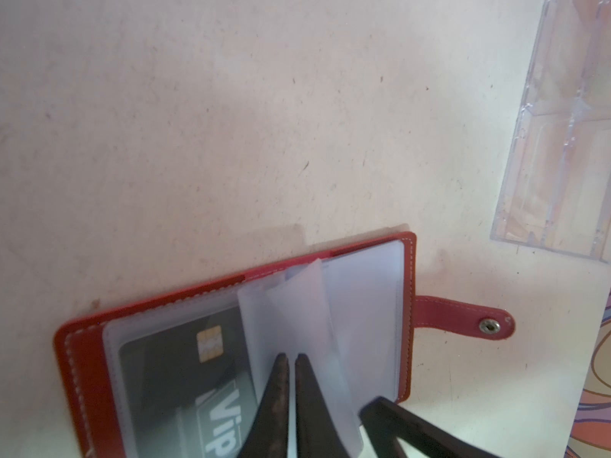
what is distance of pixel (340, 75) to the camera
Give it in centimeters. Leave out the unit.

11.0

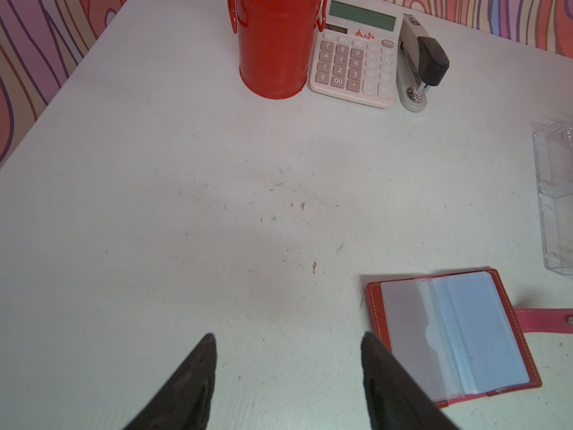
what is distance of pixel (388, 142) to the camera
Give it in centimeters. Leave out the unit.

30.9

